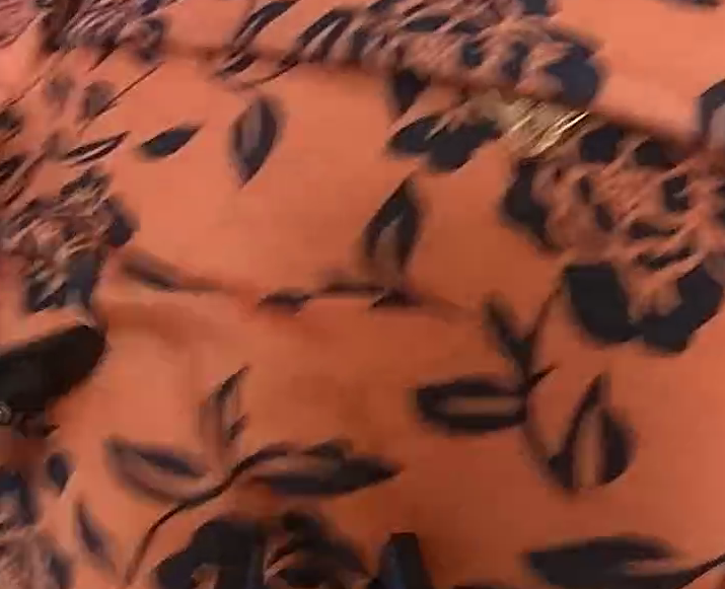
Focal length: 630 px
Input: For this image, determine the depth of the spot at pixel (710, 483).
Output: About 10.8 cm.
Input: Which is farther from the spot the photo was taken from, the spot at pixel (63, 394) or the spot at pixel (155, 560)?
Output: Probably the spot at pixel (63, 394).
Input: What depth does the camera see the spot at pixel (299, 161) at?
Output: The camera is 18.3 cm from the spot at pixel (299, 161).
Input: What's the camera's distance to the spot at pixel (121, 567)?
Output: 14.4 cm, roughly.
Input: Which lies at the greater depth: the spot at pixel (83, 138) or the spot at pixel (686, 52)?
Output: It would be the spot at pixel (83, 138).
Input: Quick check: how far is the spot at pixel (155, 560) from the spot at pixel (299, 161)?
Output: I get 11.9 cm.
